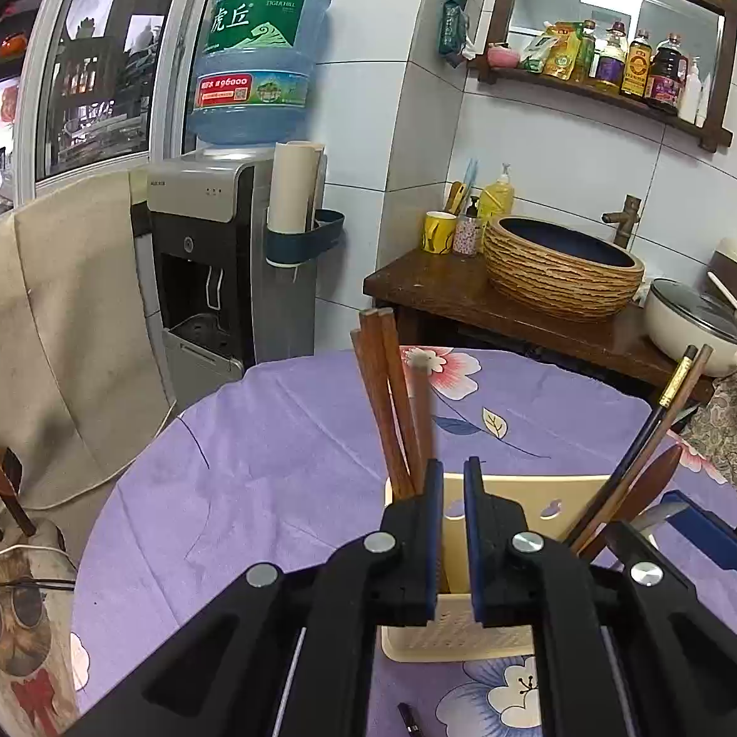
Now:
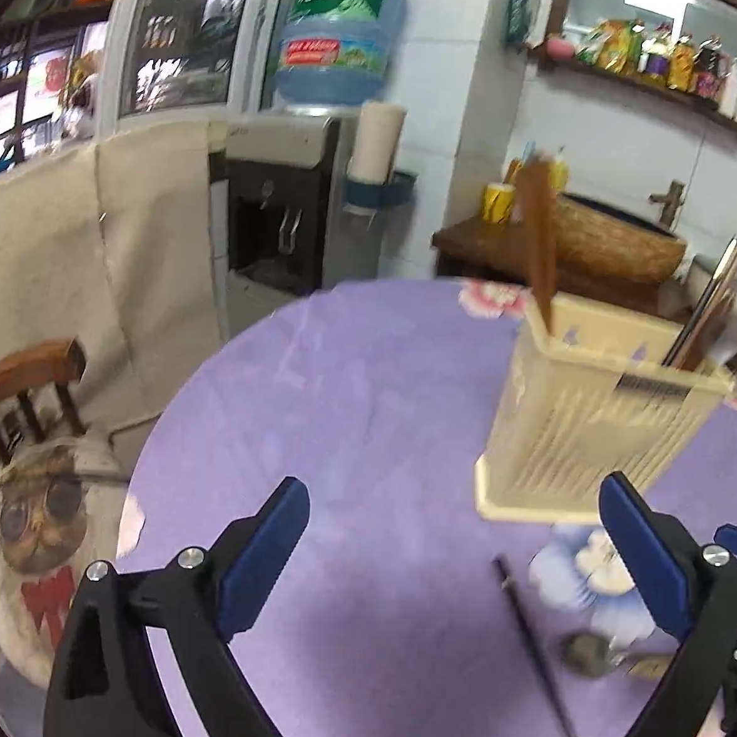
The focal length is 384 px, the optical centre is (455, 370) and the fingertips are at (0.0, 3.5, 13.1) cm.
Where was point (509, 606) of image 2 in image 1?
out of view
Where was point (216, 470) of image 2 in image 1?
[138, 609]
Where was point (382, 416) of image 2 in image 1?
[288, 543]
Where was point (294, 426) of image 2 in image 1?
[202, 560]
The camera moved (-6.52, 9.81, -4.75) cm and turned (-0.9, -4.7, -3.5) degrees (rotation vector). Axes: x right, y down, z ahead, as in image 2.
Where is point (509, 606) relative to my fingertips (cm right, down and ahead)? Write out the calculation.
Same point in image 1: out of view, so can't triangulate
Depth ≈ 22.1 cm
Right of the camera ≈ 3.6 cm
Down from the camera ≈ 15.8 cm
Offset = (right, down, depth) - fingertips = (3.6, 15.8, 22.1) - (0.0, 3.5, 13.1) = (3.6, 12.3, 9.0) cm
Would closing now pinch that exact spot? no
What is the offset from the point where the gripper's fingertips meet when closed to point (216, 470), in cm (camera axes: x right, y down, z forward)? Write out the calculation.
Same point in image 1: (138, 609)
Lens distortion: too large to triangulate
Depth ≈ 25.4 cm
Right of the camera ≈ -18.9 cm
Down from the camera ≈ 7.9 cm
Offset = (right, down, depth) - fingertips = (-18.9, 7.9, 25.4) - (0.0, 3.5, 13.1) = (-18.9, 4.4, 12.3) cm
Would closing now pinch that exact spot? no
